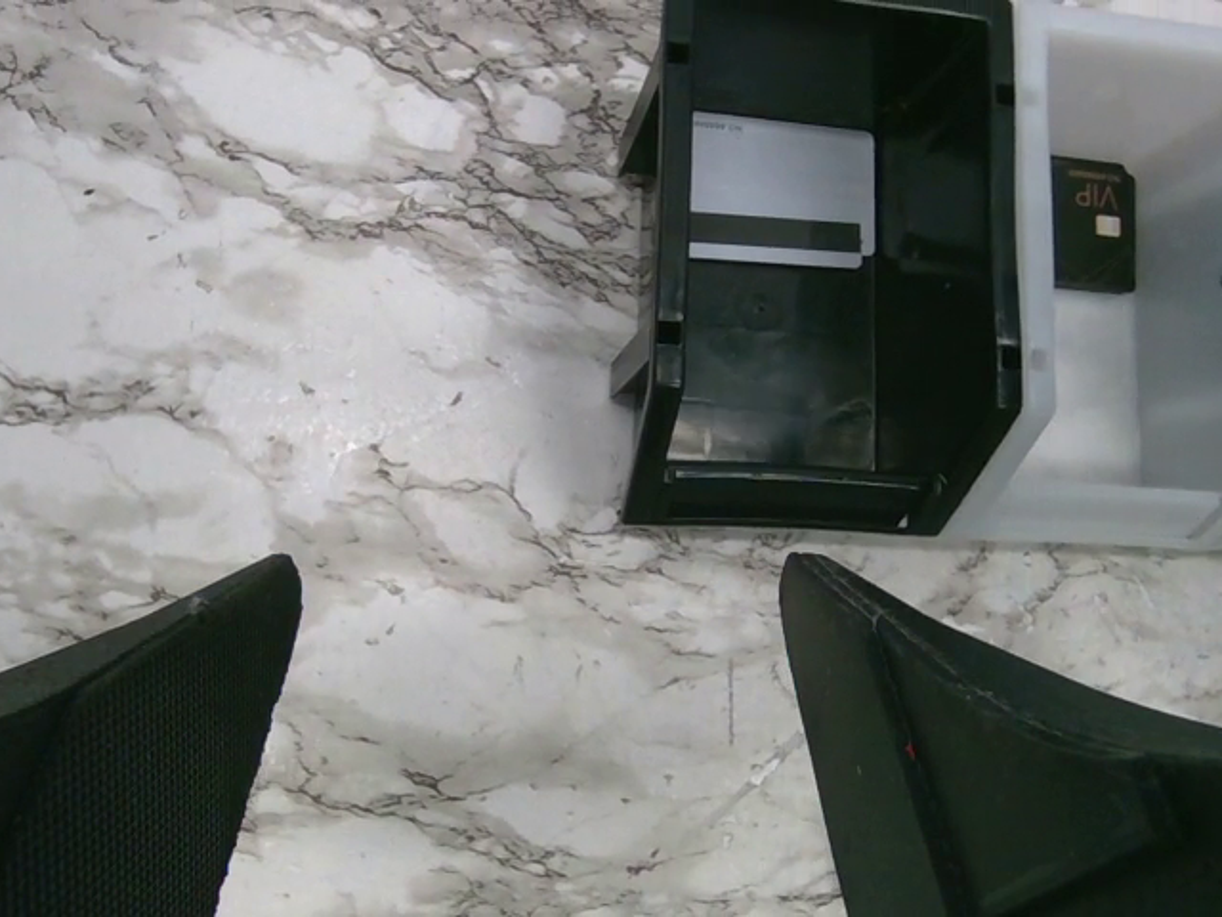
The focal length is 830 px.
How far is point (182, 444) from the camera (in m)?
0.30
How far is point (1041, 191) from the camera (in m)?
0.27
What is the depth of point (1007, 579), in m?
0.34
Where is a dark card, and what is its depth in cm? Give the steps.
Position in the image: (1093, 186)
Opposite edges: (1094, 161), (1094, 291)
Apparent size = 291 - 161 = 130 px
Physical size ~ 5.7 cm
Distance from the camera = focal length * physical size / apparent size = 830 * 5.7 / 130 = 36.4 cm
